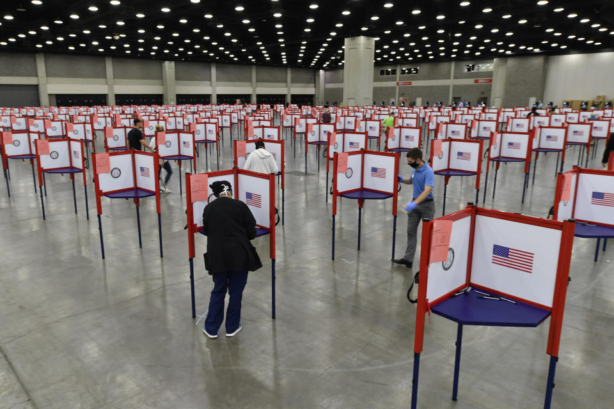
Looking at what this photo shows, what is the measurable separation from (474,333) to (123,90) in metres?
49.6

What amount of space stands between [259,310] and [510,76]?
4889 centimetres

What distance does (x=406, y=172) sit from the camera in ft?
52.5

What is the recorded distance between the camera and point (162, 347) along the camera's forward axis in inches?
190

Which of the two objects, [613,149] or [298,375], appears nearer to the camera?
[298,375]

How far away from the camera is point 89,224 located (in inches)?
369

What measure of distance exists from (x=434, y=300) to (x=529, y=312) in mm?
732

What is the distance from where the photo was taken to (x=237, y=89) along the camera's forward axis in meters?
57.4

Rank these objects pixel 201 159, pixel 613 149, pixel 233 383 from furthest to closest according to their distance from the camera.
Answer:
pixel 201 159
pixel 613 149
pixel 233 383

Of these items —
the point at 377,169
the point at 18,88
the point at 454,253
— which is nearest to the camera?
the point at 454,253

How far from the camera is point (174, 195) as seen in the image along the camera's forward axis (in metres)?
11.9

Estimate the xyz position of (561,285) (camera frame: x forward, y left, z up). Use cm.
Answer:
(325, -188, -60)

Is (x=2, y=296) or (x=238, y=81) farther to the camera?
(x=238, y=81)

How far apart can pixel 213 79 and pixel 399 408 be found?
181 ft

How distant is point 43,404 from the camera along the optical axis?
3.90 m

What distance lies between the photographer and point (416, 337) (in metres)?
3.37

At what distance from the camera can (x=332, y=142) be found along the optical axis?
1245cm

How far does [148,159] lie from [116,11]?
669 inches

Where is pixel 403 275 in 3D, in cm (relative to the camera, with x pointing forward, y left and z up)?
(682, -150, -110)

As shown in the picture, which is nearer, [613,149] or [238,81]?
[613,149]

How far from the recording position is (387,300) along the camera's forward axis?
6.00 meters

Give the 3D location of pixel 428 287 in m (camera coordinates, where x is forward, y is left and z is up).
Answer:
(3.30, -0.91, -0.62)

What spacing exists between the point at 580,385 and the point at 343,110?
25.7 m
